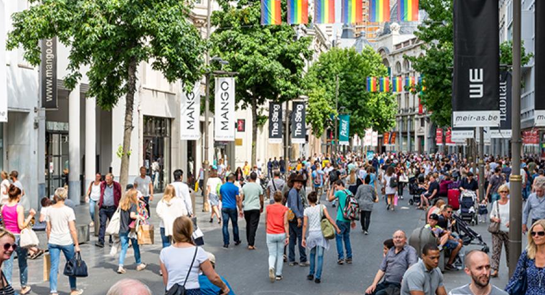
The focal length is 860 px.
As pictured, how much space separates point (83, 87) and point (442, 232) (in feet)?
70.3

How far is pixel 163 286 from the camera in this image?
1383 cm

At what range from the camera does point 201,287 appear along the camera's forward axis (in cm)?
780

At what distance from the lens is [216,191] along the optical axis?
2423cm

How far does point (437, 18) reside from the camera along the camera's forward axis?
128ft

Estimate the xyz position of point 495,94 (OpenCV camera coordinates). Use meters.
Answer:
(3.15, -0.75, 12.12)

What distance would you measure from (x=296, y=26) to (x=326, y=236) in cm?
2911

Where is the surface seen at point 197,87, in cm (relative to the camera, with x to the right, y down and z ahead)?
(-244, -197, 2801)

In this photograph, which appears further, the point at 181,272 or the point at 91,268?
the point at 91,268

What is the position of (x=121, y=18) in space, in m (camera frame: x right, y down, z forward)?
(-3.68, -3.16, 21.00)

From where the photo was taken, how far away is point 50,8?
2110 cm

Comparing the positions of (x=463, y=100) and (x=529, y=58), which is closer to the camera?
(x=463, y=100)

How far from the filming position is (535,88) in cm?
1185

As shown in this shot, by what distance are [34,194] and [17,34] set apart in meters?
8.70

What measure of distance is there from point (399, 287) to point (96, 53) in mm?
13522

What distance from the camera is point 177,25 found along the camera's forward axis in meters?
21.2

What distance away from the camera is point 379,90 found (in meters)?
77.1

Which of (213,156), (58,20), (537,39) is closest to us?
(537,39)

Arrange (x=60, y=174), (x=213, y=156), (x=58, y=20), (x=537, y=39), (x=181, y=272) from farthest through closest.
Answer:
(x=213, y=156) → (x=60, y=174) → (x=58, y=20) → (x=537, y=39) → (x=181, y=272)

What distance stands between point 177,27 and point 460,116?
10.5 meters

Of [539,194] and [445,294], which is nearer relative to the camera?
[445,294]

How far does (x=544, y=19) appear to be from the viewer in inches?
458

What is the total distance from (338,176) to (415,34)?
43.4 ft
